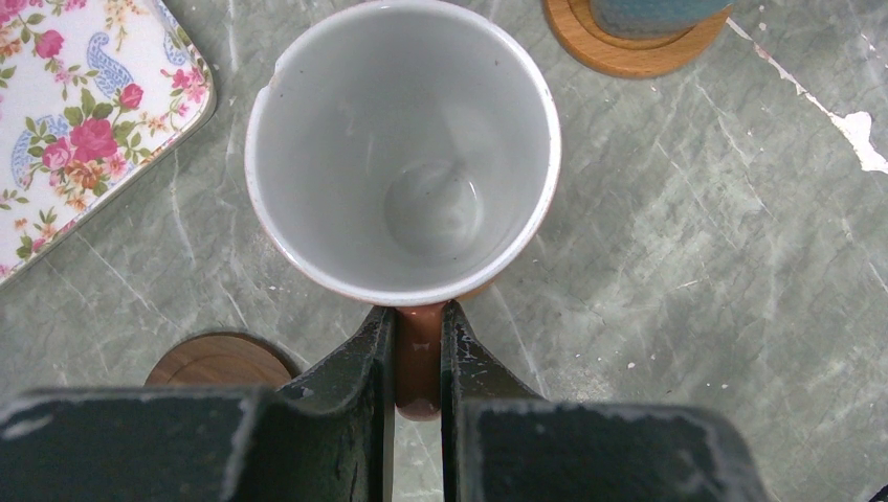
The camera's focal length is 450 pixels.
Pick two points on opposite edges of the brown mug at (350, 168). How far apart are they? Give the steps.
Real size ≈ 7.6 cm
Edge pixels: (250, 117), (516, 254)
Apparent size = sqrt((516 - 250)^2 + (254 - 117)^2) = 299 px
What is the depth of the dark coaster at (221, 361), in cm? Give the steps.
Real size ≈ 6.7 cm
Edge pixels: (162, 357), (293, 359)
Apparent size = sqrt((293 - 162)^2 + (359 - 357)^2) = 131 px
Depth = focal length * real size / apparent size = 450 * 6.7 / 131 = 23.0 cm
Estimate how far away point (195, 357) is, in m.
0.227
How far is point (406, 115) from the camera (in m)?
0.160
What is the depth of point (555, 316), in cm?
22.1
